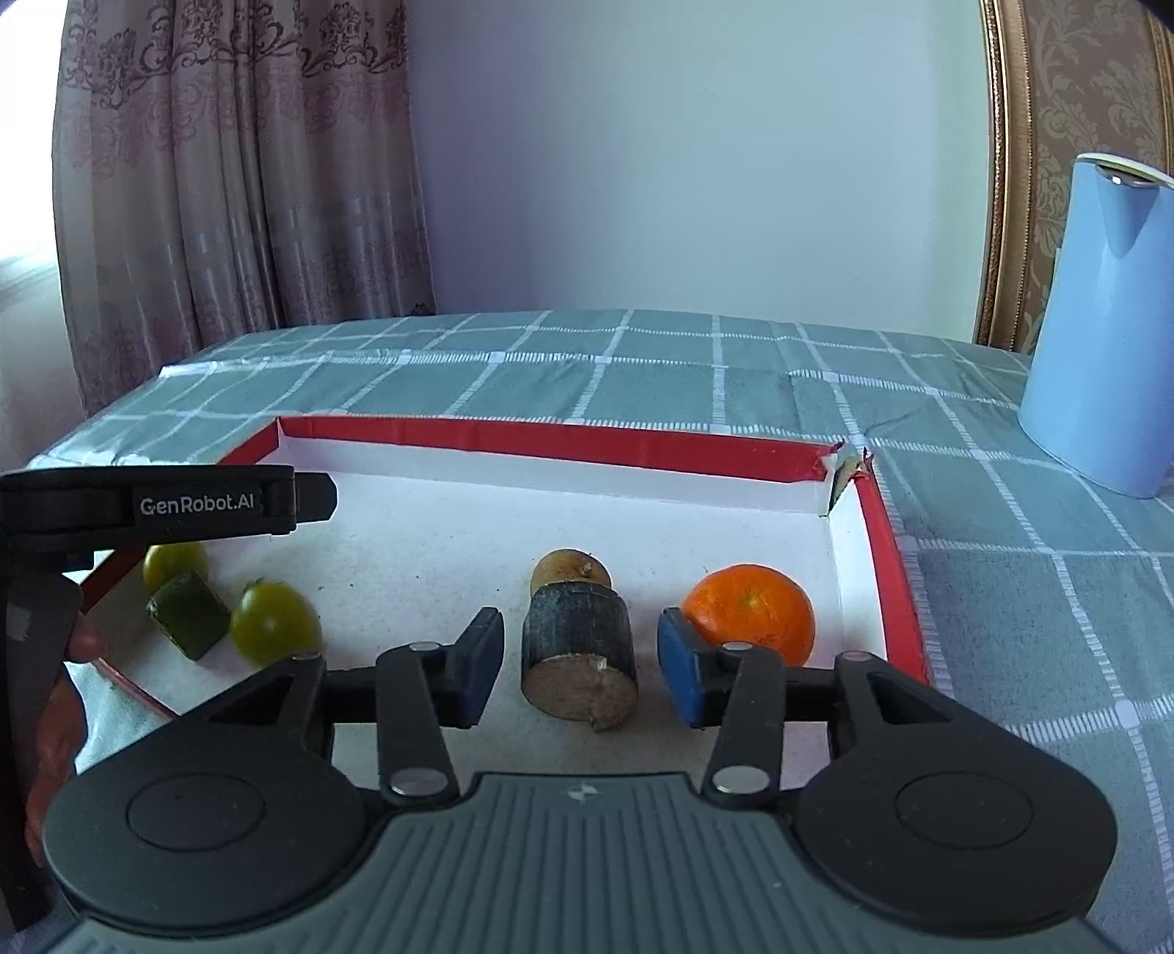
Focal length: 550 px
Would tapping the yellow-green fruit at (173, 562) from the right move it closer to the middle of the image?
=> No.
One person says the green tomato at (276, 622) is left of the dark cut chunk in the camera view; another says right. Which word did the mistaken person use: left or right?
=> Right.
Of the left or right border of the picture, which does the yellow-green fruit at (173, 562) sit nearer to?
=> Left.
Consider two statements: the green tomato at (276, 622) is to the right of the small brown fruit at (562, 569), and the green tomato at (276, 622) is to the left of the small brown fruit at (562, 569). Which statement holds, the second claim or the first claim?
=> The second claim.
